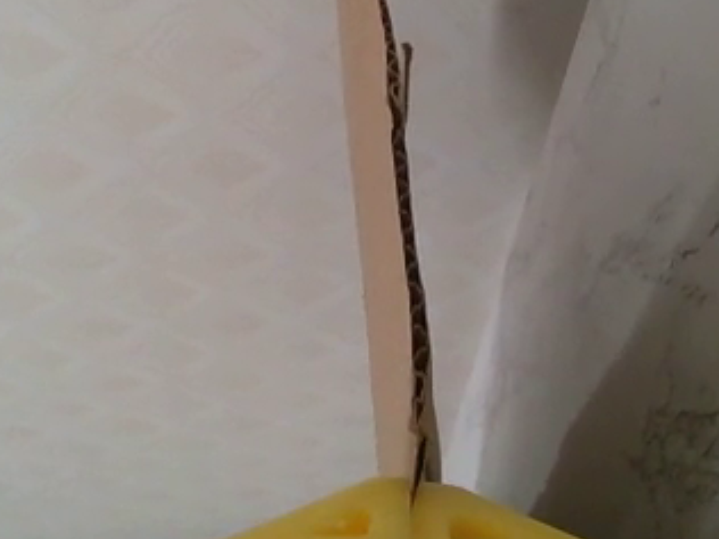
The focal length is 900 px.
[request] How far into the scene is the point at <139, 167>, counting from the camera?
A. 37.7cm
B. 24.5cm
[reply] A
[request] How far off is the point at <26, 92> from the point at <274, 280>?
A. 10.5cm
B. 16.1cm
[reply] B
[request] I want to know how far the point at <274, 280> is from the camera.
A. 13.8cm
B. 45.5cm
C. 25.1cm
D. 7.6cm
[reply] B
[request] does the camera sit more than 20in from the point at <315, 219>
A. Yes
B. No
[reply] B
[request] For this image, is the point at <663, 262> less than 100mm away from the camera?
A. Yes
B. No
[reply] B
